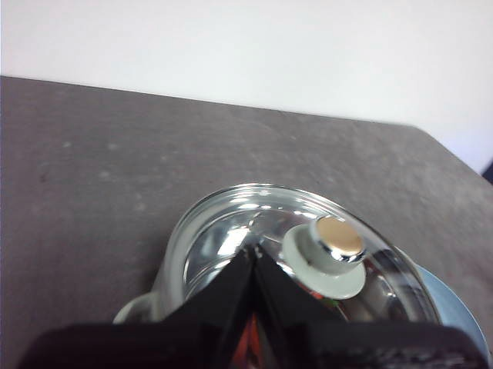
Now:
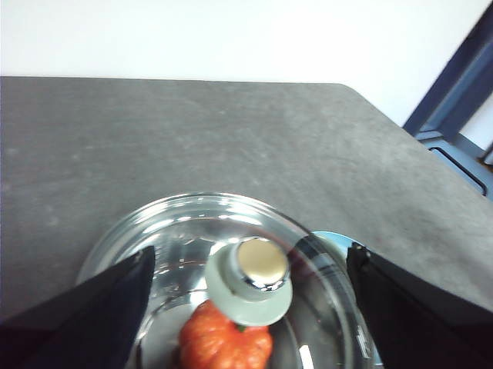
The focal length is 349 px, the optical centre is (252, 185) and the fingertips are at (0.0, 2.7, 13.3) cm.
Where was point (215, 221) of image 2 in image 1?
[289, 215]
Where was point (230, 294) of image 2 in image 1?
[306, 264]
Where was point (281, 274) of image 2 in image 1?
[358, 251]
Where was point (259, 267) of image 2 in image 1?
[337, 240]
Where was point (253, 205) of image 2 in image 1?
[327, 206]
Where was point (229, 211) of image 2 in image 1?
[303, 209]
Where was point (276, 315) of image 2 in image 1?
[349, 290]
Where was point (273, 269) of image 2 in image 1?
[350, 244]
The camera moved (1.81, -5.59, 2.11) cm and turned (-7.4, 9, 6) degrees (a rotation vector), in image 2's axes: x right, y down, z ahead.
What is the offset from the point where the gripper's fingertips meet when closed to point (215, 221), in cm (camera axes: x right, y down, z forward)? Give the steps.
Same point in image 1: (289, 215)
Lens distortion: small
Corrected for the turn = (289, 215) rotated by (7.4, -9, -6) degrees = (235, 169)
Disparity in y = 169 - 221 = -52 px
Pixels from centre = 169 - 185 = -16 px
Depth = (focal length * move down - pixels from centre * move ahead) / disparity = (349 * (-5.59) - (-16) * 2.11) / (-52) = (-1950.91 - (-33.76)) / (-52) = -1917.15 / (-52) = 36.9 cm
Right of the camera = (x - centre x) * depth / focal length = (215 - 252) * 36.9 / 349 = -3.9 cm
Down from the camera = (y - centre y) * depth / focal length = (221 - 185) * 36.9 / 349 = 3.8 cm
Offset = (right, down, depth) - fingertips = (-3.9, 3.8, 36.9) - (0.0, 2.7, 13.3) = (-3.9, 1.1, 23.6) cm
Between the fingers? no
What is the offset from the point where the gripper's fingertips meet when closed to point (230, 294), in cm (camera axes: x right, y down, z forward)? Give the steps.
Same point in image 1: (306, 264)
Lens distortion: small
Corrected for the turn = (306, 264) rotated by (7.4, -9, -6) degrees = (256, 214)
Disparity in y = 214 - 294 = -80 px
Pixels from centre = 214 - 185 = 29 px
Depth = (focal length * move down - pixels from centre * move ahead) / disparity = (349 * (-5.59) - 29 * 2.11) / (-80) = (-1950.91 - 61.19) / (-80) = -2012.1 / (-80) = 25.2 cm
Right of the camera = (x - centre x) * depth / focal length = (230 - 252) * 25.2 / 349 = -1.6 cm
Down from the camera = (y - centre y) * depth / focal length = (294 - 185) * 25.2 / 349 = 7.9 cm
Offset = (right, down, depth) - fingertips = (-1.6, 7.9, 25.2) - (0.0, 2.7, 13.3) = (-1.6, 5.2, 11.9) cm
Between the fingers? no
